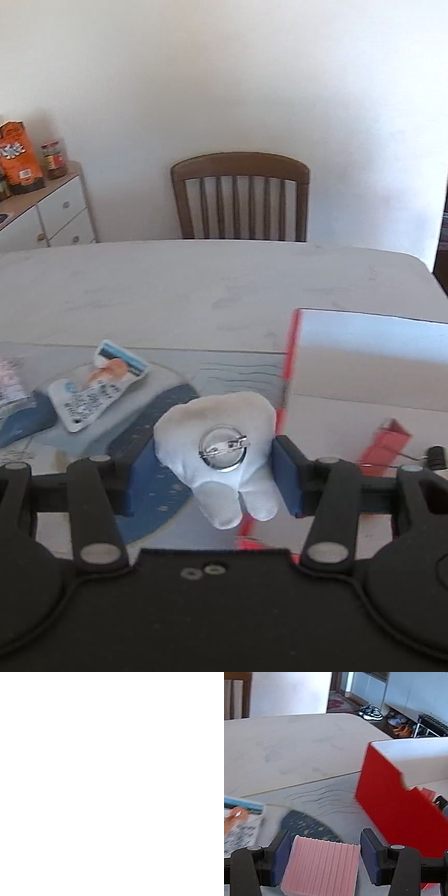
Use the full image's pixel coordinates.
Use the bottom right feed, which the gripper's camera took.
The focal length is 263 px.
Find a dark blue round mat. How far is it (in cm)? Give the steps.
Location: (307, 825)
Opposite edges: (282, 819), (340, 839)
Apparent size = √((340 − 282)² + (839 − 819)²) = 61 px
True size ≈ 9.4 cm
Distance = focal length × true size / apparent size = 263 × 9.4 / 61 = 40.5 cm
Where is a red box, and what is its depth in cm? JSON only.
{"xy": [398, 806], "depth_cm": 35.1}
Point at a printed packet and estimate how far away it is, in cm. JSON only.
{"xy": [239, 825], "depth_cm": 35.3}
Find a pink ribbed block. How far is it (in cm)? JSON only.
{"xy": [320, 870], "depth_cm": 14.2}
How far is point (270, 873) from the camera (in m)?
0.098
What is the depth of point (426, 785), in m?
0.525
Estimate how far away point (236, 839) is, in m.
0.332
